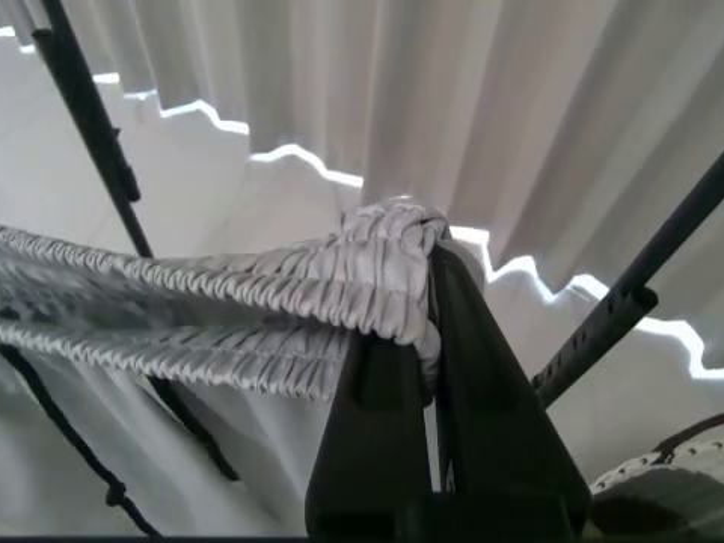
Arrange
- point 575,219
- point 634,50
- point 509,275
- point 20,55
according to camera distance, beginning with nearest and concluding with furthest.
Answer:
point 634,50, point 575,219, point 509,275, point 20,55

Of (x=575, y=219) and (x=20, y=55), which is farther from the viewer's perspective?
(x=20, y=55)

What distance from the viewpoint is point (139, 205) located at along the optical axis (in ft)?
4.777

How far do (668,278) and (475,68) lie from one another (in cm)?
68.7

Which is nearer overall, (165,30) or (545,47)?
(545,47)

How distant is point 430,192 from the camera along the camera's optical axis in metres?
1.426

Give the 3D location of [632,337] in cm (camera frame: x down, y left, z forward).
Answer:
(17.7, -72.8, 129.0)

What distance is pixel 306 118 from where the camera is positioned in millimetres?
1497

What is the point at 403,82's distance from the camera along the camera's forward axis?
1.197 metres

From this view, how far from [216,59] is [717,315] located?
1.568m

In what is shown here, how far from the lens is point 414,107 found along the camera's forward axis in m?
1.249

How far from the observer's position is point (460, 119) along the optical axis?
1.190 metres

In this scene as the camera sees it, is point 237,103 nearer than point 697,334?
No

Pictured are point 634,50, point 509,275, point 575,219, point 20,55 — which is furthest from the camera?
point 20,55

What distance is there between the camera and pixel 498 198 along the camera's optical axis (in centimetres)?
131.1

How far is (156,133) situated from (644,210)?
1.482 m

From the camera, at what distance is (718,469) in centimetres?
73.5

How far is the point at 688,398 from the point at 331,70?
4.097 feet

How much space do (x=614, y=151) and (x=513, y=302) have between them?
18.95 inches

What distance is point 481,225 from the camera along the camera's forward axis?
141.8cm

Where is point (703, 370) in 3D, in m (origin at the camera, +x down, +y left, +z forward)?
(0.258, -0.892, 1.243)

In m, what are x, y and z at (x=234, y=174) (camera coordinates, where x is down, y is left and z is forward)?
(-0.307, 0.403, 1.558)

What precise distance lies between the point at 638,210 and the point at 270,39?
1033 millimetres
